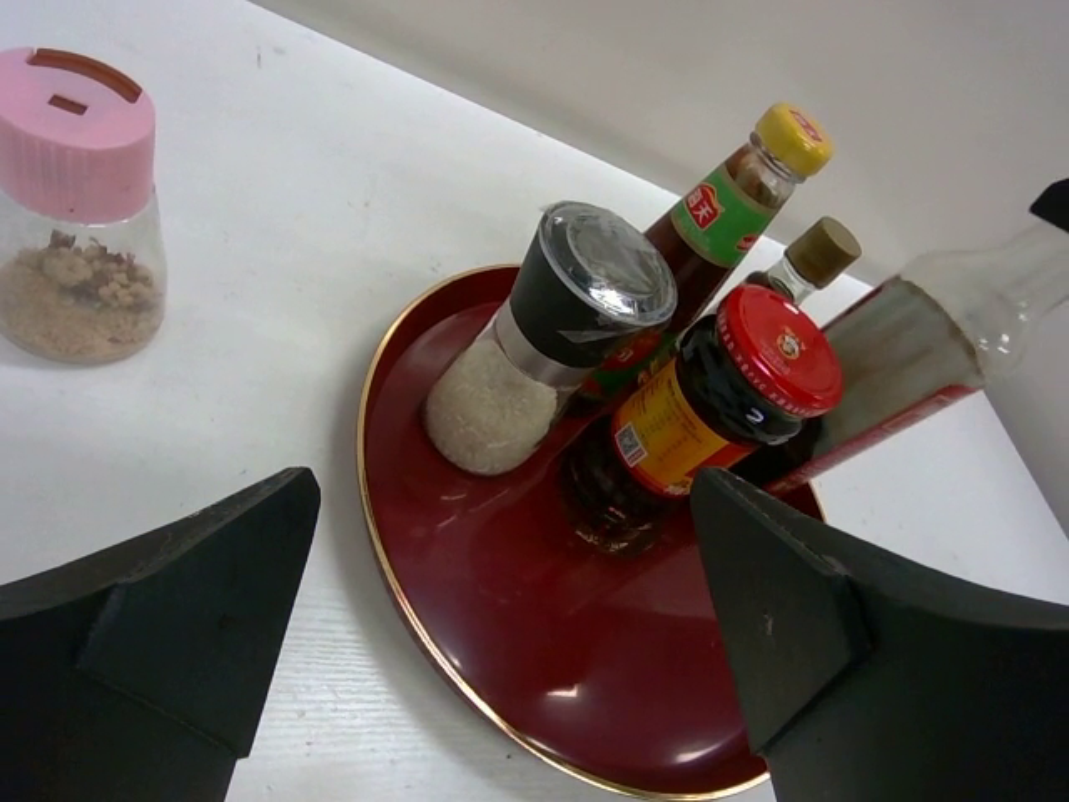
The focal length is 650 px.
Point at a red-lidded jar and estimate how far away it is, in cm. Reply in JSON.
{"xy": [752, 371], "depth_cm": 26.0}
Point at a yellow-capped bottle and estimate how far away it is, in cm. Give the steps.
Pixel: (707, 233)
Opposite edges: (652, 228), (720, 284)
Size in pixels = √((720 - 652)² + (284 - 228)²) = 88 px
Actual size ≈ 4.2 cm
Distance = focal length × actual size / size in pixels = 650 × 4.2 / 88 = 31.0 cm
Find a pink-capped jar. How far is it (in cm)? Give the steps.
Pixel: (84, 266)
Opposite edges: (82, 55), (82, 363)
Size in pixels = 363 - 55 = 308 px
Actual size ≈ 11.5 cm
Distance = focal length × actual size / size in pixels = 650 × 11.5 / 308 = 24.3 cm
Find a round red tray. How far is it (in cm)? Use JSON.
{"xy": [588, 652], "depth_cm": 30.6}
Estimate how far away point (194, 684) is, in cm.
9.5
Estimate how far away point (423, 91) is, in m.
0.506
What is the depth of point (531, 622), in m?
0.301
